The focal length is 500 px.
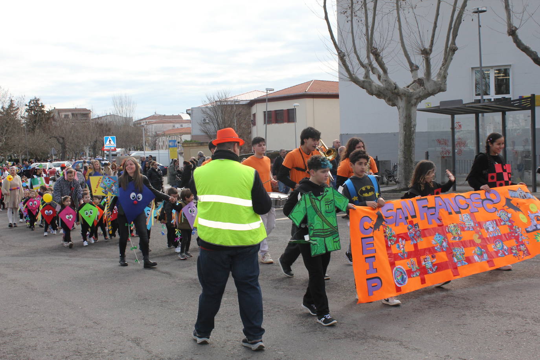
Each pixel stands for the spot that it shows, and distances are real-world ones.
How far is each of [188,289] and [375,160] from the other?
59.6 ft

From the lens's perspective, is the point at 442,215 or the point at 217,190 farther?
the point at 442,215

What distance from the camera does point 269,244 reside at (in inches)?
372

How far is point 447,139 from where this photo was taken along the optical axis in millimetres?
18766

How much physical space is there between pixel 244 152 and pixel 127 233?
179 feet

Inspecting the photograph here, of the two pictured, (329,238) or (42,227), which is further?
(42,227)

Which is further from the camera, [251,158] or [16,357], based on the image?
[251,158]

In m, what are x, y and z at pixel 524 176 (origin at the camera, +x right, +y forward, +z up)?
(8.73, 17.16, 0.13)

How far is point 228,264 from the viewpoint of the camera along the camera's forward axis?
4410 millimetres

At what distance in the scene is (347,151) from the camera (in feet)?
24.7

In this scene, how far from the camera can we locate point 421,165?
20.7 ft

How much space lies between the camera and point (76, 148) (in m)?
71.1

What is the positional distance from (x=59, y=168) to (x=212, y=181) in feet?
118

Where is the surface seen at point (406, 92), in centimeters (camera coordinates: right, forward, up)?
(460, 1684, 293)

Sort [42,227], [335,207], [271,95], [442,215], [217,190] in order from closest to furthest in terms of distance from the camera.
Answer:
1. [217,190]
2. [335,207]
3. [442,215]
4. [42,227]
5. [271,95]

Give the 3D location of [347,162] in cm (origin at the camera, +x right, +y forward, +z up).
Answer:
(113, 730, 25)

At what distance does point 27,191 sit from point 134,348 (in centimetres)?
1179

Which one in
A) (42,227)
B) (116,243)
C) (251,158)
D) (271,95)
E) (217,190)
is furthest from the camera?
(271,95)

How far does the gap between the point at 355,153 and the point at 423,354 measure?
2.57m

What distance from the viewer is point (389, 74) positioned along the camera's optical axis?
27172 millimetres

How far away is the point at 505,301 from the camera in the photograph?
213 inches

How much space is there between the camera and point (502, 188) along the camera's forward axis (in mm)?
6918

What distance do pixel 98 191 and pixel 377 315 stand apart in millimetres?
8271
